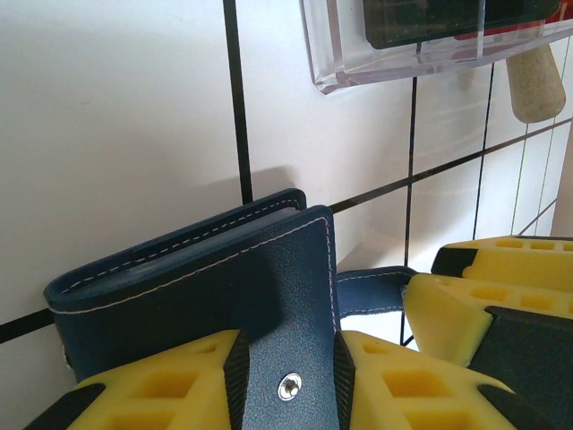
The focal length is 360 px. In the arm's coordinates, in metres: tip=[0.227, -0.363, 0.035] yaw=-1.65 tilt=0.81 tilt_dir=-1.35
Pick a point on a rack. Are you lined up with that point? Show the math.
Rack: at (358, 72)
Where the gripper would land if lowered vertically: (270, 334)
Gap right in the picture ≈ 0.052 m
Gap up in the picture ≈ 0.075 m
Picture right, in the arm's axes = (cos(yaw), sin(yaw)) = (cos(-1.65), sin(-1.65)) = (-0.079, -0.997)
Picture up, in the arm's axes = (-sin(yaw), cos(yaw)) = (0.997, -0.079)
Move = gap right × picture right + gap up × picture up = 0.052 × (-0.079, -0.997) + 0.075 × (0.997, -0.079) = (0.071, -0.058) m
Target = tip + move = (0.227, -0.363) + (0.071, -0.058) = (0.298, -0.421) m
Length of the move = √(0.071² + (-0.058)²) = 0.092 m
Lined up (within 0.02 m)? 0.092 ≥ 0.02, so no
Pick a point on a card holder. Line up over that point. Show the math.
Card holder: at (197, 296)
Where the gripper would land if lowered vertically: (270, 334)
Gap right in the picture ≈ -0.021 m
Gap up in the picture ≈ 0.018 m
Picture right, in the arm's axes = (cos(yaw), sin(yaw)) = (cos(-1.65), sin(-1.65)) = (-0.079, -0.997)
Picture up, in the arm's axes = (-sin(yaw), cos(yaw)) = (0.997, -0.079)
Move = gap right × picture right + gap up × picture up = -0.021 × (-0.079, -0.997) + 0.018 × (0.997, -0.079) = (0.020, 0.020) m
Target = tip + move = (0.227, -0.363) + (0.020, 0.020) = (0.247, -0.343) m
Length of the move = √(0.020² + 0.020²) = 0.028 m
Already lined up (within 0.02 m)? 0.028 ≥ 0.02, so no
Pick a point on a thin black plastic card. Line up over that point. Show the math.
Thin black plastic card: at (430, 22)
Where the gripper would land if lowered vertically: (270, 334)
Gap right in the picture ≈ 0.057 m
Gap up in the picture ≈ 0.088 m
Picture right, in the arm's axes = (cos(yaw), sin(yaw)) = (cos(-1.65), sin(-1.65)) = (-0.079, -0.997)
Picture up, in the arm's axes = (-sin(yaw), cos(yaw)) = (0.997, -0.079)
Move = gap right × picture right + gap up × picture up = 0.057 × (-0.079, -0.997) + 0.088 × (0.997, -0.079) = (0.083, -0.064) m
Target = tip + move = (0.227, -0.363) + (0.083, -0.064) = (0.310, -0.427) m
Length of the move = √(0.083² + (-0.064)²) = 0.105 m
Already lined up (within 0.02 m)? 0.105 ≥ 0.02, so no
